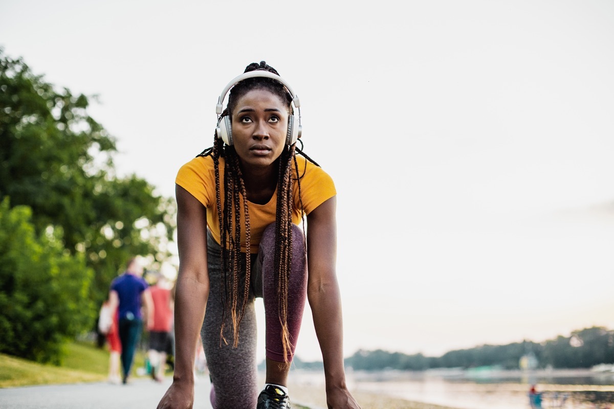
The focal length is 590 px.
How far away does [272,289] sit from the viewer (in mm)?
2637

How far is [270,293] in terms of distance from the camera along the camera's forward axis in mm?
2645

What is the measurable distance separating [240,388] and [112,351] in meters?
7.89

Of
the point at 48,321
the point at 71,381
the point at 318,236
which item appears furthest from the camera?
the point at 48,321

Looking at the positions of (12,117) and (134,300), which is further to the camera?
(12,117)

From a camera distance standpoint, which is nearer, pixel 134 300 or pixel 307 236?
pixel 307 236

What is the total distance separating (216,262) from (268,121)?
90cm

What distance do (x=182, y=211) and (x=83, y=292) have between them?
1795cm

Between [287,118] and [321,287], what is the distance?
827 mm

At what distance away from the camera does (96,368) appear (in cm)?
1998

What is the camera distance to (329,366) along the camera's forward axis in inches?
93.2

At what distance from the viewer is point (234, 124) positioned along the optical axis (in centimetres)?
274

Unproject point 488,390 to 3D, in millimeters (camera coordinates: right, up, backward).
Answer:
(3033, -3101, -9812)

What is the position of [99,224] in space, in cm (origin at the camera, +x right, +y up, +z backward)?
(-986, -94, -2795)

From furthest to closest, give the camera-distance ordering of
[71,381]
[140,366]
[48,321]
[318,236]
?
[140,366] > [48,321] > [71,381] > [318,236]

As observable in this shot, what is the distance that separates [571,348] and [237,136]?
5446 millimetres

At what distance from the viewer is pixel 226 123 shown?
2.76 metres

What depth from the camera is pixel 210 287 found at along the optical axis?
10.6 ft

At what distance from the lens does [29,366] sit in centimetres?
955

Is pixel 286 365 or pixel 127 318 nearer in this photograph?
pixel 286 365

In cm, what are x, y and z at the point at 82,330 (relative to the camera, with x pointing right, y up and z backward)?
(-672, -375, -1758)

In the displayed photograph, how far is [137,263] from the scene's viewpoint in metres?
10.0

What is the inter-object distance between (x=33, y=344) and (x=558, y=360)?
40.2 ft
